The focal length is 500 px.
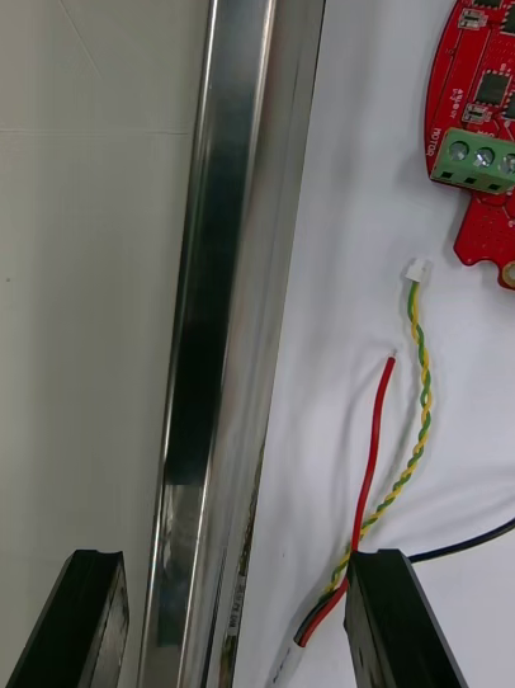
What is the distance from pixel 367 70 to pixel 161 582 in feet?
0.41

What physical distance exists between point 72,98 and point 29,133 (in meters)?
0.01

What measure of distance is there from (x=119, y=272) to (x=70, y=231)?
1.6cm

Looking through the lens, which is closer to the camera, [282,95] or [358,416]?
[282,95]

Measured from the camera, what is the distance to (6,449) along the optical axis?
0.15 m

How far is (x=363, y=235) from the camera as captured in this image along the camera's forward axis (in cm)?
11.9

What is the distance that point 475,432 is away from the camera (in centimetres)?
13.3

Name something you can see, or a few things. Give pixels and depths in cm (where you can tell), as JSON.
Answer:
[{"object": "white liner", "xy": [350, 235], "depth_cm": 11.9}, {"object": "black cable", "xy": [491, 537]}, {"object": "bare table", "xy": [58, 298], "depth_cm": 13.2}, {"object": "round red circuit board", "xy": [502, 70], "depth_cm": 10.4}, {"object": "metal tray", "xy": [216, 298], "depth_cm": 9.5}]

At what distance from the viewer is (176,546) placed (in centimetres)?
11.5

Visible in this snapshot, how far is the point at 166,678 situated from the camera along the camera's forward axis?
129 mm

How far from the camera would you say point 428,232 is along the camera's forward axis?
4.63 inches

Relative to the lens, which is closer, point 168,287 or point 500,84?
point 500,84

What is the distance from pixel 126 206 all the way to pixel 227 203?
4.4cm

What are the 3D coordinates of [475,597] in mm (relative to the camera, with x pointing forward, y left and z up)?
(150, -63, -74)

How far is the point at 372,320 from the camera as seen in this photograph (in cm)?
12.5

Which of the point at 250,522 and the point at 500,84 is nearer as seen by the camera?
the point at 500,84

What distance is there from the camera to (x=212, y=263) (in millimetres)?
93

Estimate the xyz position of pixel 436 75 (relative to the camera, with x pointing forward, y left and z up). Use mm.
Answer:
(106, -39, 58)
